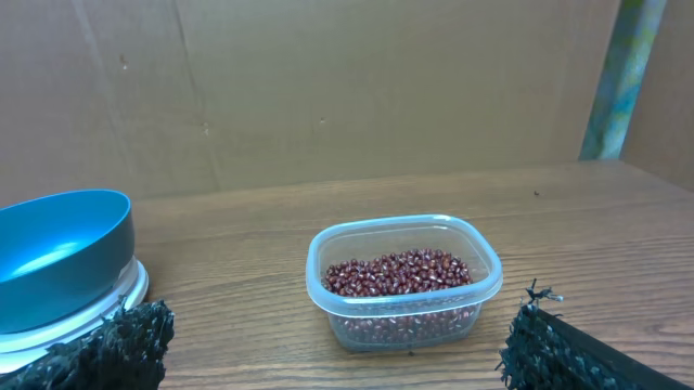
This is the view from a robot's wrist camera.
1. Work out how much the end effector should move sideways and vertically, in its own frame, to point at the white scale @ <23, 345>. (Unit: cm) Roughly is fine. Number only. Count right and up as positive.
-26, -16
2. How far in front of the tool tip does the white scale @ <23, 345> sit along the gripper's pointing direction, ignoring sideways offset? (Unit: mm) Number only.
136
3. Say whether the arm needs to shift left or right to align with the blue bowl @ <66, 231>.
left
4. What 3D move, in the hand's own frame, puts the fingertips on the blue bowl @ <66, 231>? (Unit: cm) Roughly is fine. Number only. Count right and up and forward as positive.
-31, -13, 26
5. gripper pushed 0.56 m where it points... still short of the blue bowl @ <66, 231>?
no
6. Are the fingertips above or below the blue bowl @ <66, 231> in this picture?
below
